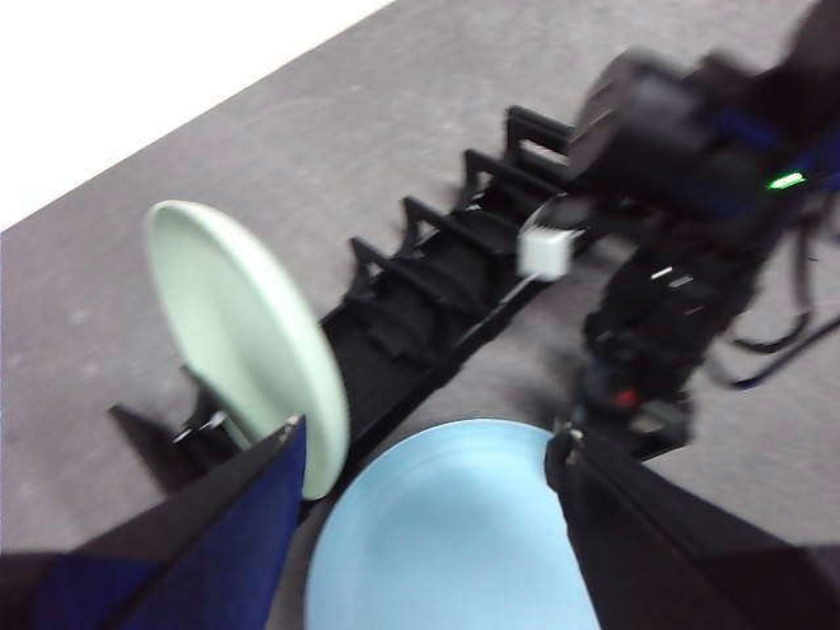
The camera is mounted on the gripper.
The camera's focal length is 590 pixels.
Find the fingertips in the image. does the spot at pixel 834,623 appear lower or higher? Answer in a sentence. In the image, the spot at pixel 834,623 appears lower than the fingertips.
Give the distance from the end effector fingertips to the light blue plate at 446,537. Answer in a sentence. The Euclidean distance from the gripper fingertips to the light blue plate at 446,537 is 281 millimetres.
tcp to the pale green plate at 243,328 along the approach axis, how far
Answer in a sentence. In the pointing direction, the distance still to close between the jaws and the pale green plate at 243,328 is 261 millimetres.
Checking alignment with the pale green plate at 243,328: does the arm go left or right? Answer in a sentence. To reach the pale green plate at 243,328, the hand has to go left.
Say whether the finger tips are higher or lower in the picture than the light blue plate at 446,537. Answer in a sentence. In the picture, the finger tips appear higher than the light blue plate at 446,537.
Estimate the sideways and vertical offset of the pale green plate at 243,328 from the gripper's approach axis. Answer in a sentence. To line the gripper up with the pale green plate at 243,328 in its own frame, it should move 127 millimetres to the left and 78 millimetres down.
